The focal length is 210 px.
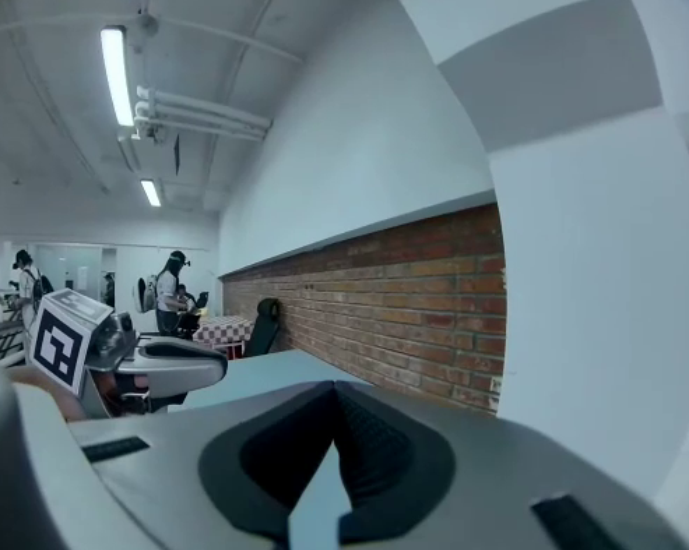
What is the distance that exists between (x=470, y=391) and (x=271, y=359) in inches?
41.57

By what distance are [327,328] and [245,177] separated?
2.267 m

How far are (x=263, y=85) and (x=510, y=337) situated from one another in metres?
2.550

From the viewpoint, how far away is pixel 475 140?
41.6 centimetres

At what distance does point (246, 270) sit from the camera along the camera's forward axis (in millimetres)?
2473

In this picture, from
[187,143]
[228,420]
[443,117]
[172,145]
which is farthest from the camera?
[187,143]

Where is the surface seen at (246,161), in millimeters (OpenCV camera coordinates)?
(-1257, -1471, 2362)

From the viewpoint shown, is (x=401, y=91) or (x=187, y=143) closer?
(x=401, y=91)

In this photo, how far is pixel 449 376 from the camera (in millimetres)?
593

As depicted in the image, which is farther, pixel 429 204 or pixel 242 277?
pixel 242 277

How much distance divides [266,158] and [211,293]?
12.304ft

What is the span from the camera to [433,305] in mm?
653

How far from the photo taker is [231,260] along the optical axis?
9.237 ft

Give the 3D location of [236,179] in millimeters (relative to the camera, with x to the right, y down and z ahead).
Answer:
(-1621, -1447, 2798)

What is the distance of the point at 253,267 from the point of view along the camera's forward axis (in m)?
2.286

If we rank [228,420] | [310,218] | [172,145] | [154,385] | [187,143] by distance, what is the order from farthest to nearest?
[187,143], [172,145], [310,218], [154,385], [228,420]

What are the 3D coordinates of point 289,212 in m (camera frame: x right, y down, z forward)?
(-0.332, -0.381, 1.231)

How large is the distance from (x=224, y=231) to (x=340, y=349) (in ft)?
11.387

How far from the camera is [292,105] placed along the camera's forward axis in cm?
132.2

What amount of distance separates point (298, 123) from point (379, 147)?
2.934 ft

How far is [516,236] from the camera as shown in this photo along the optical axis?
33.1 cm

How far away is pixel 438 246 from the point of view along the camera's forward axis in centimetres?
64.2

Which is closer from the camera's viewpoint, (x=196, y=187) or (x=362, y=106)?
(x=362, y=106)
